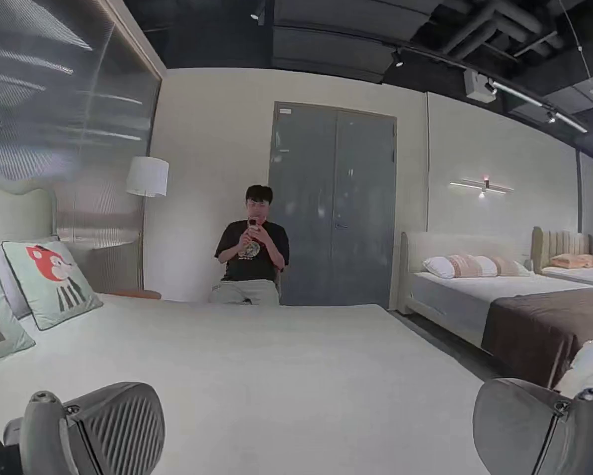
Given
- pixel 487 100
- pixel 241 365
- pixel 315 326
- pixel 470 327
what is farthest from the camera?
pixel 487 100

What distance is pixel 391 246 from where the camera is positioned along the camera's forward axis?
3163 millimetres

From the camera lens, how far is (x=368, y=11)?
1.875 m

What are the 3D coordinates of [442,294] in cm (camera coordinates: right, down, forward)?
(130.2, 51.1, 227.2)

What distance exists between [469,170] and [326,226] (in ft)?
6.848

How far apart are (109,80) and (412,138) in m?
3.277

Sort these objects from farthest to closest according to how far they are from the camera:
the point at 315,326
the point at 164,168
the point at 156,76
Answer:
the point at 156,76 > the point at 164,168 > the point at 315,326

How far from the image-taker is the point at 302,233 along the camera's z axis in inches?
120.90

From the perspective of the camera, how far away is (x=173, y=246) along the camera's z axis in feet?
9.501

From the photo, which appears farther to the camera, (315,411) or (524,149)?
(524,149)

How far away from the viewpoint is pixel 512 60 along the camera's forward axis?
2.961 metres

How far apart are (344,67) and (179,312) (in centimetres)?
304.4

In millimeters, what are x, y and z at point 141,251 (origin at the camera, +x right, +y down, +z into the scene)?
(-1725, 142, 2860)

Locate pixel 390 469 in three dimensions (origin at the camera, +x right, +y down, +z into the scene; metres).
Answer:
(0.154, 0.402, 0.361)

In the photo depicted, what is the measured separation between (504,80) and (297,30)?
2.355 meters

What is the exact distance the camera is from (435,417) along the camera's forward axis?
1.638ft

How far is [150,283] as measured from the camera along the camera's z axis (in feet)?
9.342

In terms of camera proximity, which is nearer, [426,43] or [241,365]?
[241,365]

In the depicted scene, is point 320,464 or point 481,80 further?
point 481,80

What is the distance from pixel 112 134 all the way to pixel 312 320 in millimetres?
2296

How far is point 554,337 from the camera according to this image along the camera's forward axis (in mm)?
1004

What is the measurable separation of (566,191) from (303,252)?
473.1 cm

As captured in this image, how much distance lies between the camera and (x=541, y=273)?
124.52 inches
